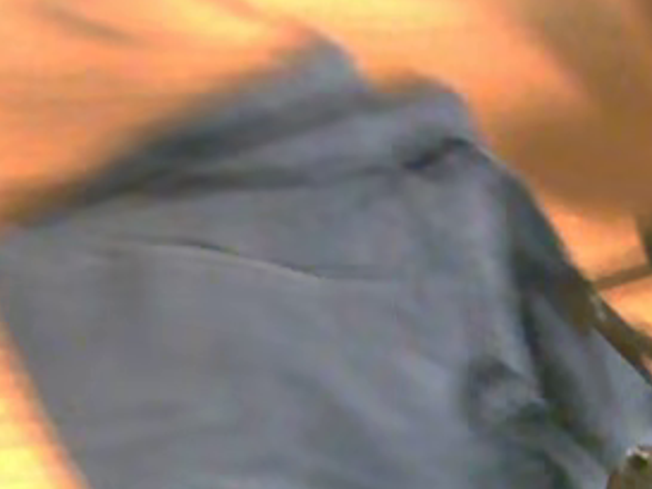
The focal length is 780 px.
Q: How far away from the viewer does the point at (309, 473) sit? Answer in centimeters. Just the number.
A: 35
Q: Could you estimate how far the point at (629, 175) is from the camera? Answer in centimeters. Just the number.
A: 45
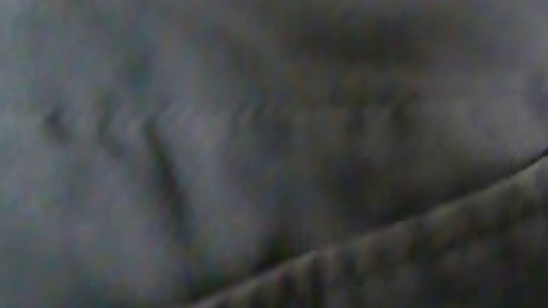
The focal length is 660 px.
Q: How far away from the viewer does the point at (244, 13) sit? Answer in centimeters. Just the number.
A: 12
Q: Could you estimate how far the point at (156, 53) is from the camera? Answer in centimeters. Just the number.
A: 13
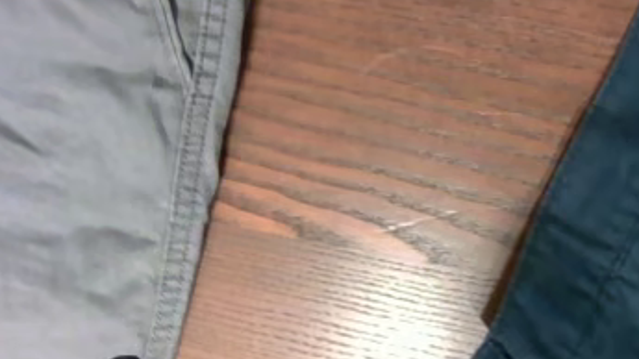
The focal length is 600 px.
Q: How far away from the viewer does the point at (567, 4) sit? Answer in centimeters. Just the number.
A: 23
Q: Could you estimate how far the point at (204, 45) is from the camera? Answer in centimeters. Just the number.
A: 26
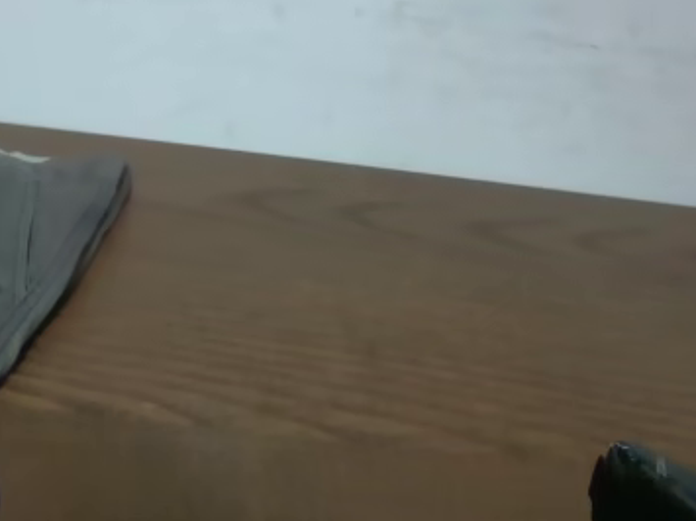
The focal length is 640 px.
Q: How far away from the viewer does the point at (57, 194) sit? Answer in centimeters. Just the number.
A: 43
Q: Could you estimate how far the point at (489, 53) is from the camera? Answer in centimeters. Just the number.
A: 58
